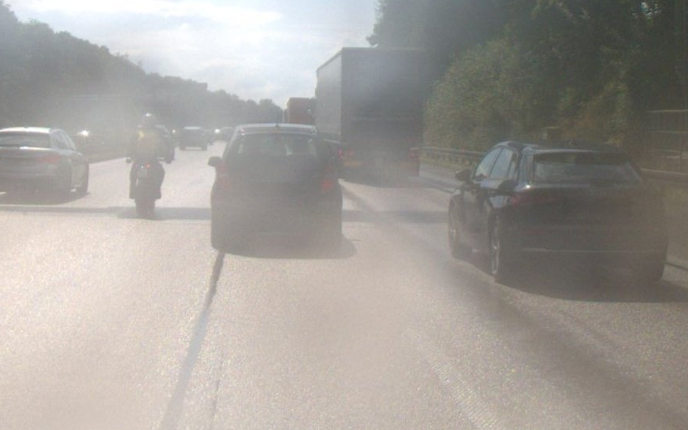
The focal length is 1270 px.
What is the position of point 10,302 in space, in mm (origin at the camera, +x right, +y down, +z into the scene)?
(-2897, 723, 11050)

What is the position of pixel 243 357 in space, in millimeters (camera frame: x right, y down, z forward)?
(-690, 920, 8747)

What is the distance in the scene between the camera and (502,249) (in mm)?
13426

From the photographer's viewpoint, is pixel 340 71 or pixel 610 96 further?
pixel 610 96

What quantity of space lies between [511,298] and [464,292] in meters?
0.64

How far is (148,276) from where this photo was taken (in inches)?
526

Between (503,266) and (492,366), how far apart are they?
4856 millimetres

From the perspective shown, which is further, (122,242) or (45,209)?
(45,209)

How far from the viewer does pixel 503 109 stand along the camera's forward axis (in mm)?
62738

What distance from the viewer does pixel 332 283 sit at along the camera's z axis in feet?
42.4

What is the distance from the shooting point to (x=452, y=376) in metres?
8.12

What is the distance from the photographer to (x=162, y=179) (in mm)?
22588

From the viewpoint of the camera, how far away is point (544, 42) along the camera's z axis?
6233 cm

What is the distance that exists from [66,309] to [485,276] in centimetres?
473

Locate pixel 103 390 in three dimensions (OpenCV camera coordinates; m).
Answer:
(-1.44, 0.99, 7.64)

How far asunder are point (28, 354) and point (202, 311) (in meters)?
2.50

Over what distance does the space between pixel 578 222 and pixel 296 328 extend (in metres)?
3.86

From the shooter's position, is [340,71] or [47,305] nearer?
[47,305]

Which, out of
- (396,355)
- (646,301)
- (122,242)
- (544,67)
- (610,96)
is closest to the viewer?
(396,355)

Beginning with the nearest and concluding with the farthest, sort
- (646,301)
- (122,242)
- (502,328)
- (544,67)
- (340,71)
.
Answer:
(502,328), (646,301), (122,242), (340,71), (544,67)

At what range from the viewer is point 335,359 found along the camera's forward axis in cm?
878

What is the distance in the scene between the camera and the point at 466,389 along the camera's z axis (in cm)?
777

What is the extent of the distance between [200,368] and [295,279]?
507cm
